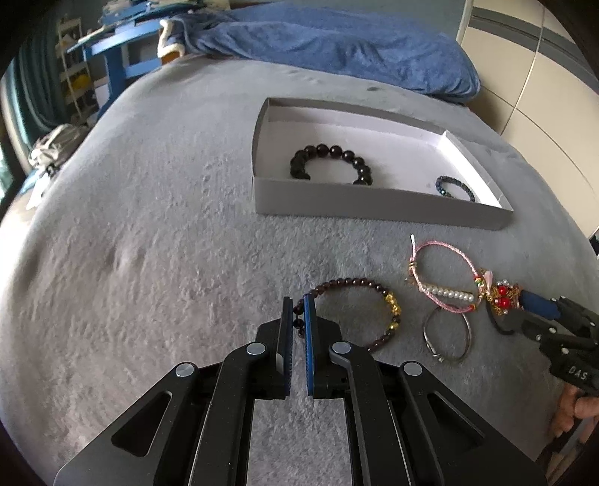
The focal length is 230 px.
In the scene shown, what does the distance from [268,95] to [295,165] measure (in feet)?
0.865

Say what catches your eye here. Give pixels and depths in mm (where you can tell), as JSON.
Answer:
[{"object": "black bead bracelet", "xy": [330, 163]}, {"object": "blue bracelet", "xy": [455, 187]}, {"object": "grey tray", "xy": [374, 206], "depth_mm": 172}, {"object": "thin silver bangle", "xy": [447, 335]}, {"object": "dark red bead bracelet", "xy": [359, 283]}, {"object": "blue duvet", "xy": [337, 41]}]

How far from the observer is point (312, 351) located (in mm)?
75

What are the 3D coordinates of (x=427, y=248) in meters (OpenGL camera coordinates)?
(0.110, -0.001, -0.176)

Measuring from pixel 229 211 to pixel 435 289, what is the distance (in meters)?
0.170

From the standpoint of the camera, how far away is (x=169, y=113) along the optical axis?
0.941ft

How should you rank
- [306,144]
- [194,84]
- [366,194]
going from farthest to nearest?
1. [194,84]
2. [306,144]
3. [366,194]

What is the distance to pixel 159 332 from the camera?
113 millimetres

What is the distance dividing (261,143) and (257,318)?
6.65 inches

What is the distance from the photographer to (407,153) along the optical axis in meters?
0.271

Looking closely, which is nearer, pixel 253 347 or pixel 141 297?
pixel 253 347

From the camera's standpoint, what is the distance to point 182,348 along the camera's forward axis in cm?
11.1

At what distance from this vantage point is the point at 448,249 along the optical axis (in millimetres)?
179

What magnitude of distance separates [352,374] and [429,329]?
0.343 ft

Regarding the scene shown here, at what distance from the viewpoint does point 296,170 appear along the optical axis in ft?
0.646

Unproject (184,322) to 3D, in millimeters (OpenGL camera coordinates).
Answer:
(-69, -45, -120)

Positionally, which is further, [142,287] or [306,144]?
[306,144]

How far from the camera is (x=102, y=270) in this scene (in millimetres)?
128
